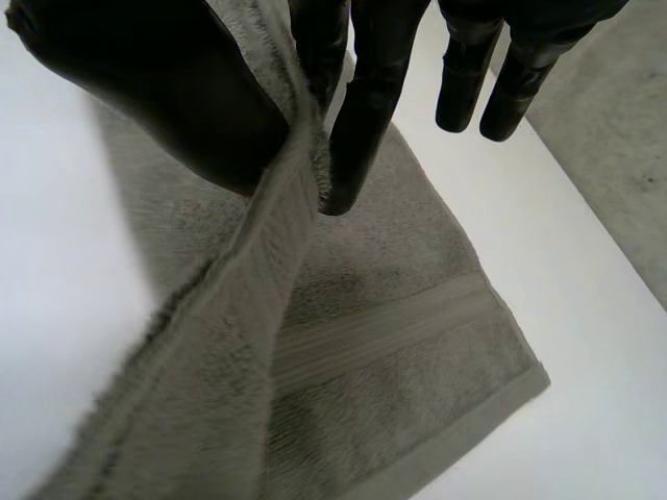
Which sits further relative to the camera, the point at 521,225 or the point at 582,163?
the point at 582,163

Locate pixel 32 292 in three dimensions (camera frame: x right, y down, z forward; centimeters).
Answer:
(-14.8, 2.3, 20.3)

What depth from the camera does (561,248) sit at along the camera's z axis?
1.574 feet

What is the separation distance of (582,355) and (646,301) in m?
0.219

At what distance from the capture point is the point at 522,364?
1.106ft

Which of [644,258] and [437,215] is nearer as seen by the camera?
[437,215]

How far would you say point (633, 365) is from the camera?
423mm

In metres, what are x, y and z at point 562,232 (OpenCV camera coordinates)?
(0.287, -0.017, 0.504)

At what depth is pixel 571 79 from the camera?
0.607m

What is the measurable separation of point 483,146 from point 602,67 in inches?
9.27

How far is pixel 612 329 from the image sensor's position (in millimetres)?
439

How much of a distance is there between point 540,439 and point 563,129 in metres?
0.495

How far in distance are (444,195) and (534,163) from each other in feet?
0.826

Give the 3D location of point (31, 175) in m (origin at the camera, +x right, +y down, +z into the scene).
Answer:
(-0.167, -0.040, 0.228)

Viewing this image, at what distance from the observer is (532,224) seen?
0.475 meters

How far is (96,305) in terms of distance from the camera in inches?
8.28

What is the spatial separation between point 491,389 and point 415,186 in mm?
190

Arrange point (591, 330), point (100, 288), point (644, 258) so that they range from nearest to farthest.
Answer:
point (100, 288) < point (591, 330) < point (644, 258)

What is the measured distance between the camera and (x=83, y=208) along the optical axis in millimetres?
231

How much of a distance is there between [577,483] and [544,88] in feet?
1.856

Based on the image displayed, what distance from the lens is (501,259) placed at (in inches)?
15.84

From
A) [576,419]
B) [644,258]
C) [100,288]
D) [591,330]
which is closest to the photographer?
[100,288]
